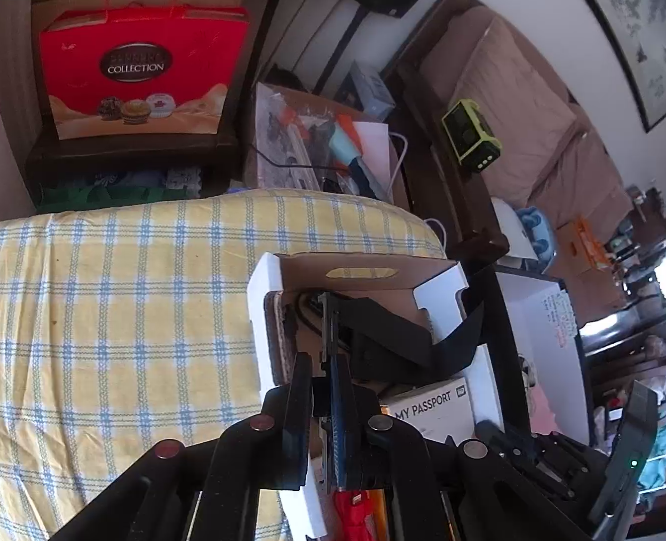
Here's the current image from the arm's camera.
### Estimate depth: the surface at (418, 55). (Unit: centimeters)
76.1 centimeters

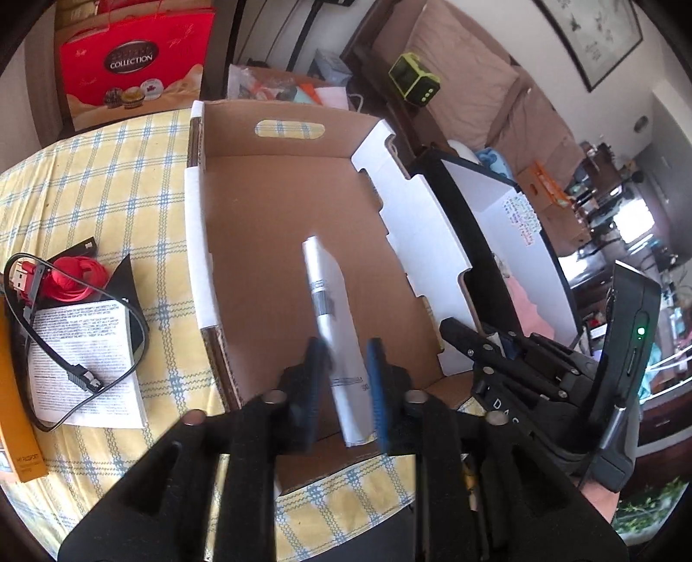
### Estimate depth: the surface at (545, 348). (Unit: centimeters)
16.2 centimeters

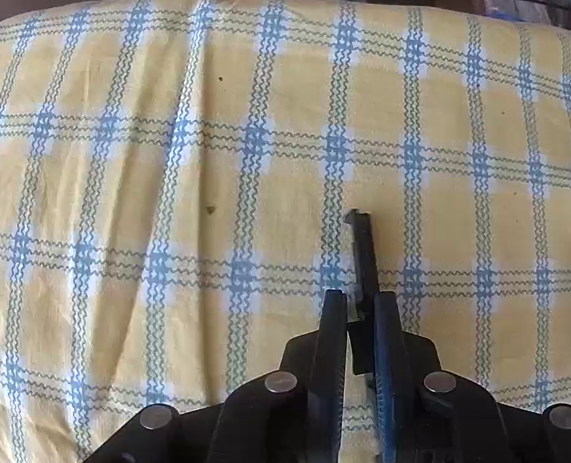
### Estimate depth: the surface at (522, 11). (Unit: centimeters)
35.6 centimeters

